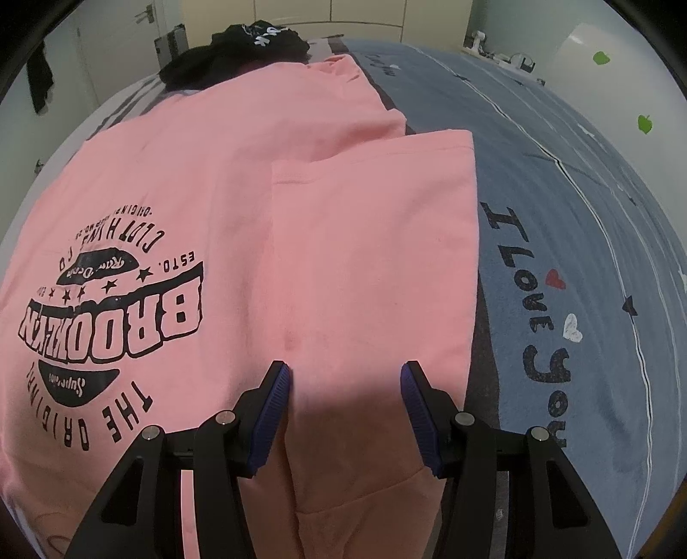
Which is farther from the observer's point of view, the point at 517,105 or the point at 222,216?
the point at 517,105

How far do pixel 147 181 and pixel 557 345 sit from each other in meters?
0.364

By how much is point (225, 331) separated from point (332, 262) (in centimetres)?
6.6

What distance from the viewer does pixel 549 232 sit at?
177 millimetres

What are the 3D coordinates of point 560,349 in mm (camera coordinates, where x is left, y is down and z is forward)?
(-145, 33, 132)

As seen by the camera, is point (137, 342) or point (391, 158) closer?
point (137, 342)

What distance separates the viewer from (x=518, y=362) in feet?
0.421

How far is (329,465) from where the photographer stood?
0.329 feet

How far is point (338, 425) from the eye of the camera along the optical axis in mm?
107

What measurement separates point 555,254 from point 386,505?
216 millimetres

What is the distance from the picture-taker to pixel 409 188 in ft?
0.488

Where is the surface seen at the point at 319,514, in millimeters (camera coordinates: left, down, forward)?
(11, 96, 90)

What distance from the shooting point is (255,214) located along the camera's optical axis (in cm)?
15.7

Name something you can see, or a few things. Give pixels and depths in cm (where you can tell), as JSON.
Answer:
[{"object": "black garment", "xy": [240, 52]}, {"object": "blue cover", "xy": [579, 258]}, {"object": "pink T-shirt", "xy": [180, 181], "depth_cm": 18.0}]

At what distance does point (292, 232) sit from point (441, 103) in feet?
1.064

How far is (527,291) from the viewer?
0.147m

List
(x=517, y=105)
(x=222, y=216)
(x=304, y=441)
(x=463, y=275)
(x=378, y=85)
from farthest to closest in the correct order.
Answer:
(x=517, y=105), (x=378, y=85), (x=222, y=216), (x=463, y=275), (x=304, y=441)

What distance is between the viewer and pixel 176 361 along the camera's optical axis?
0.116 metres
